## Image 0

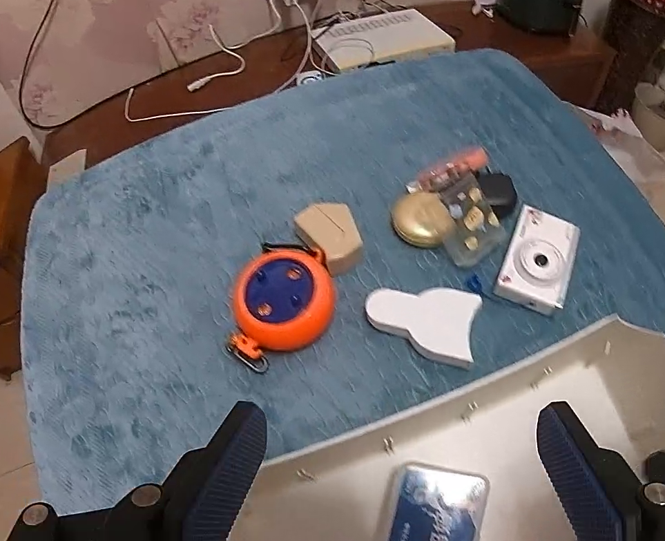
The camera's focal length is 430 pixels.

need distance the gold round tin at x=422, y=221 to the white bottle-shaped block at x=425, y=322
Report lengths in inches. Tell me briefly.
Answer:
The distance is about 3.6 inches.
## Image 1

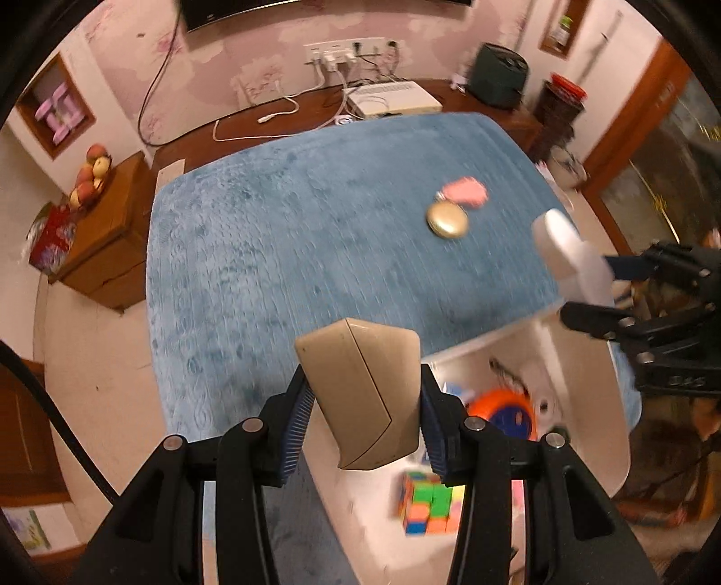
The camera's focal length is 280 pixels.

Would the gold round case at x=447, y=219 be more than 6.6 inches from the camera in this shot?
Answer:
yes
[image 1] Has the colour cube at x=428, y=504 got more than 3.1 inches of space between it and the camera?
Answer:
yes
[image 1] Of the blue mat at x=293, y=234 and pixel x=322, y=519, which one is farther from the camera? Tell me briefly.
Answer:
The blue mat at x=293, y=234 is the more distant one.
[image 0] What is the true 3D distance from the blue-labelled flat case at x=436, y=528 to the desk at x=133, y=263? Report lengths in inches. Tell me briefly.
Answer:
Around 13.3 inches, point to point.
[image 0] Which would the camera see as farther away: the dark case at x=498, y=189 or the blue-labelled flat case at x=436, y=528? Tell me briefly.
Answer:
The dark case is further away.
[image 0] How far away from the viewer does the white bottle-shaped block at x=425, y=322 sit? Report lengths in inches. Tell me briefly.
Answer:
Depth: 11.8 inches.
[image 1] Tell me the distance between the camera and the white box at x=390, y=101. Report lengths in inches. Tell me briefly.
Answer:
That's 31.9 inches.
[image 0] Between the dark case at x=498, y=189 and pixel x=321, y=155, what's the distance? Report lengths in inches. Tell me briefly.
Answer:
Approximately 6.8 inches.
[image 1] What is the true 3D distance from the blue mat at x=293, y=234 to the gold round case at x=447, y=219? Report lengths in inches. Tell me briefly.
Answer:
They're about 7.5 inches apart.
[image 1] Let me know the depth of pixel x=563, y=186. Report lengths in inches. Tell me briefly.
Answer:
Around 46.9 inches.
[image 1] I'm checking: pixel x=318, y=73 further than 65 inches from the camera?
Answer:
no
